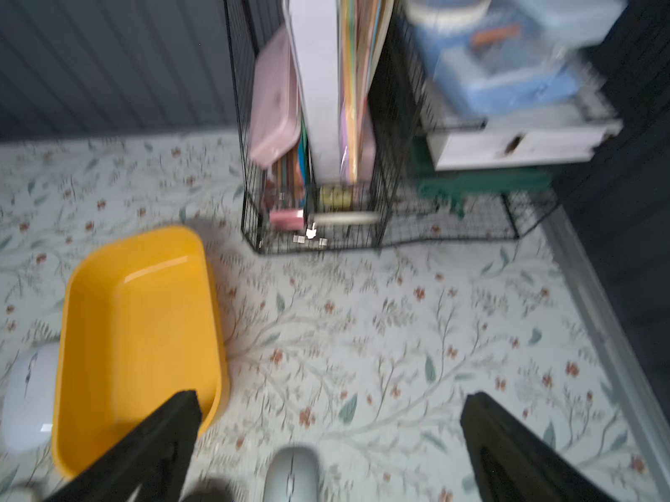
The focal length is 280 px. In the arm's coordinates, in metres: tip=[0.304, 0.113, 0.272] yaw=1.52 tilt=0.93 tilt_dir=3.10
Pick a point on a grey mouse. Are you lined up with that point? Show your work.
Grey mouse: pixel (291, 482)
Where the gripper would land if it went straight down: (338, 400)
Gap right in the picture ≈ -0.051 m
Gap up in the picture ≈ -0.075 m
Picture right, in the arm's axes = (cos(yaw), sin(yaw)) = (cos(1.52), sin(1.52)) = (0.051, 0.999)
Picture up, in the arm's axes = (-sin(yaw), cos(yaw)) = (-0.999, 0.051)
Move = gap right × picture right + gap up × picture up = -0.051 × (0.051, 0.999) + (-0.075) × (-0.999, 0.051) = (0.072, -0.055) m
Goal = tip + move = (0.304, 0.113) + (0.072, -0.055) = (0.376, 0.058) m
Length of the move = √(0.072² + (-0.055)²) = 0.091 m
Lined up (within 0.02 m)? 0.091 ≥ 0.02, so no
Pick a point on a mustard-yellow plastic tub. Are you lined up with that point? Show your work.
Mustard-yellow plastic tub: pixel (143, 349)
Where the gripper would land if it went straight down: (338, 400)
Gap right in the picture ≈ -0.255 m
Gap up in the picture ≈ 0.054 m
Picture right, in the arm's axes = (cos(yaw), sin(yaw)) = (cos(1.52), sin(1.52)) = (0.051, 0.999)
Picture up, in the arm's axes = (-sin(yaw), cos(yaw)) = (-0.999, 0.051)
Move = gap right × picture right + gap up × picture up = -0.255 × (0.051, 0.999) + 0.054 × (-0.999, 0.051) = (-0.067, -0.252) m
Goal = tip + move = (0.304, 0.113) + (-0.067, -0.252) = (0.237, -0.139) m
Length of the move = √((-0.067)² + (-0.252)²) = 0.261 m
Lined up (within 0.02 m)? 0.261 ≥ 0.02, so no
